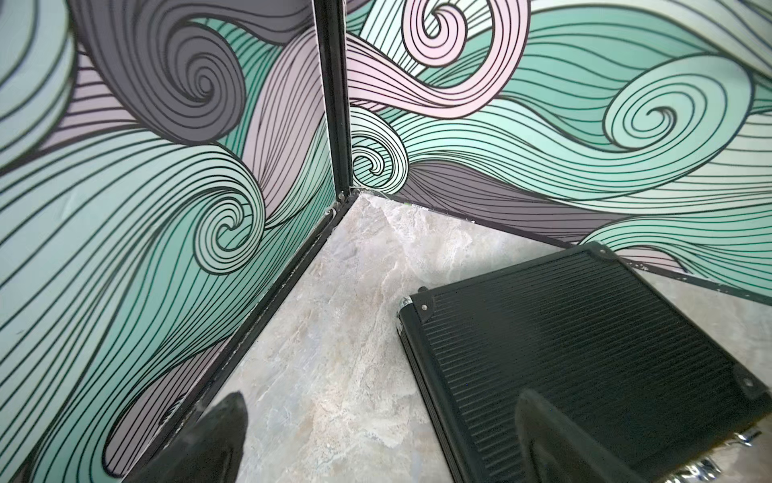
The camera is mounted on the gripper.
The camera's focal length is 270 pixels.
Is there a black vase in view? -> No.
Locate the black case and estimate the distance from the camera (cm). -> <585, 355>, 26.4 centimeters
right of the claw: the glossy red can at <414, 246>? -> This photo doesn't show any glossy red can.
